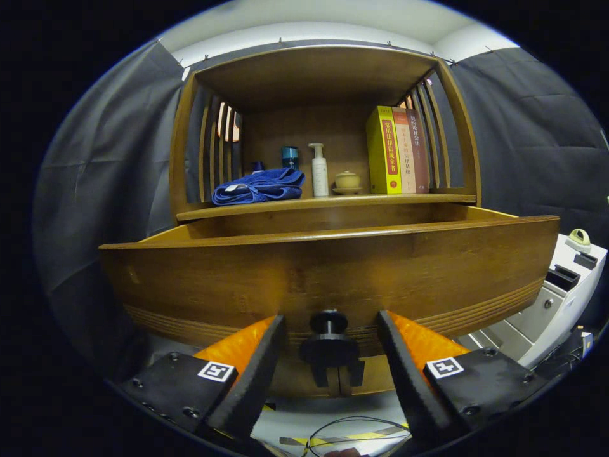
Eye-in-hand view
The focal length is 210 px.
Depth check: is the small teal container seen at (290, 157) in front of the dark drawer knob seen at (329, 322) from the camera's point of view? Write 1 for yes and 0 for no. 0
depth from camera for the spot at (325, 259)
Measure in centimeters. Number only. 13.2
Looking at this photo, what's the depth of the wooden cabinet seen at (326, 127) in centimeters? Number only. 61.5
Camera-to-spot at (270, 265) range in centimeters? Number only. 13.6
Which one is closer up, the spot at (158, 205) or the white pump bottle seen at (319, 169)? white pump bottle seen at (319, 169)
Guess how far the spot at (393, 251) is from the lens. Measure in centimeters. Number only. 12.6
